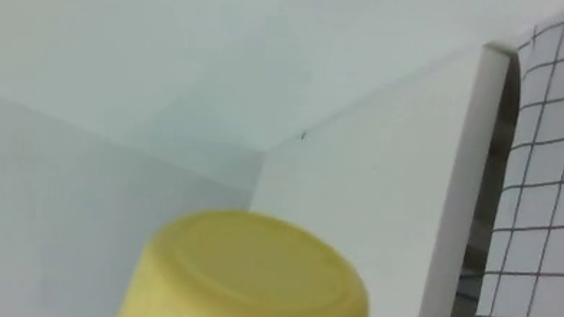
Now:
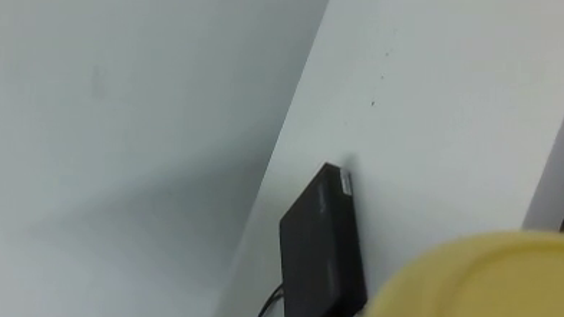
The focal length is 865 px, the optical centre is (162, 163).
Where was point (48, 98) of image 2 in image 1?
out of view
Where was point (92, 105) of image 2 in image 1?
[40, 303]
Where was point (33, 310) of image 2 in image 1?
out of view
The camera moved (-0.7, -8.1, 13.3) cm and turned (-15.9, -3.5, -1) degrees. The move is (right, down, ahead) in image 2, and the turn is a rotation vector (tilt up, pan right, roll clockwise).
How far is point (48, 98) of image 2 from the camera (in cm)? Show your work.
In image 1: out of view, so can't triangulate
Estimated depth ≈ 121.3 cm
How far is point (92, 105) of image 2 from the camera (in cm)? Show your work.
In image 1: (40, 303)
Lens distortion: small
Corrected for the turn = (40, 303) rotated by (15.9, 3.5, 1) degrees = (94, 59)
Shift in y = 59 - 105 = -46 px
Pixels from centre = 59 - 163 = -104 px
Depth = (focal length × move down - pixels from centre × move ahead) / shift = (865 × (-8.1) - (-104) × 13.3) / (-46) = (-7006.5 - (-1383.2)) / (-46) = -5623.3 / (-46) = 122.2 cm
